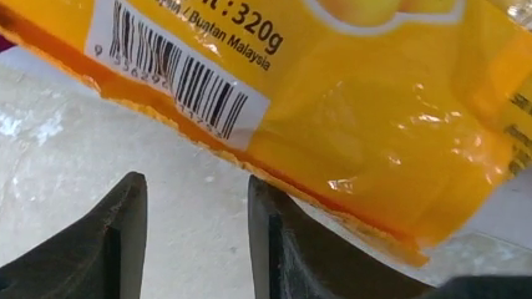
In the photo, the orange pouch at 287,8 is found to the right of the gripper.
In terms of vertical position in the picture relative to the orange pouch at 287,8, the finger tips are further down.
